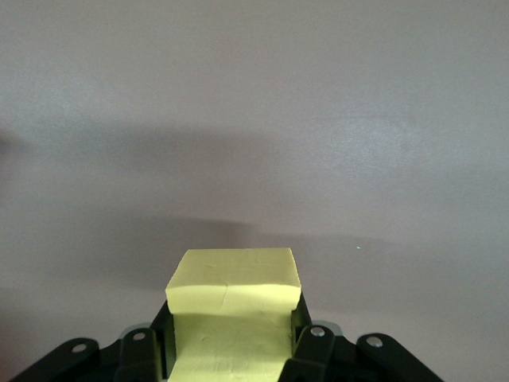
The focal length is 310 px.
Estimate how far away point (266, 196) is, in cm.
25.1
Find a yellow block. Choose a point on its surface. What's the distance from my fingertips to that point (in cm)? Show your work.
Where the fingertips would meet: pixel (236, 304), depth ≈ 16.4 cm
Yellow block: pixel (232, 298), depth ≈ 12.9 cm
Ahead = object depth - fingertip depth = 12.9 - 16.4 = -3.5 cm
Right of the fingertips ≈ 0.1 cm
Down from the fingertips ≈ -1.5 cm
Distance = sqrt(ahead^2 + right^2 + down^2) = sqrt((-3.5)^2 + 0.1^2 + (-1.5)^2) = 3.8 cm
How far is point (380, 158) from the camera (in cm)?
24.4
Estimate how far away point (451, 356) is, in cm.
26.8
